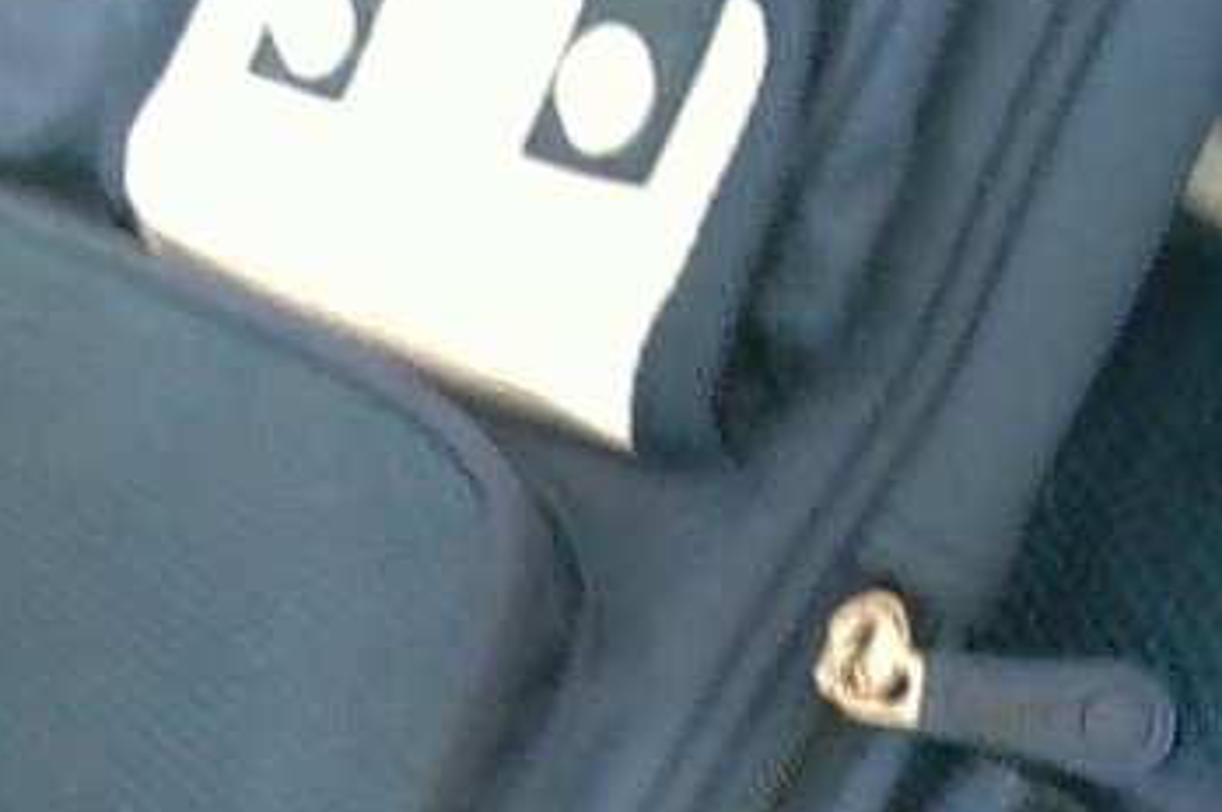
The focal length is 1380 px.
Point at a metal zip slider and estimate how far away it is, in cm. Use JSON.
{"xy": [1097, 719], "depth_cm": 15.8}
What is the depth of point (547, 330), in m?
0.18
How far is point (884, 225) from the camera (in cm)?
16.2
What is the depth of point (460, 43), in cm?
19.5
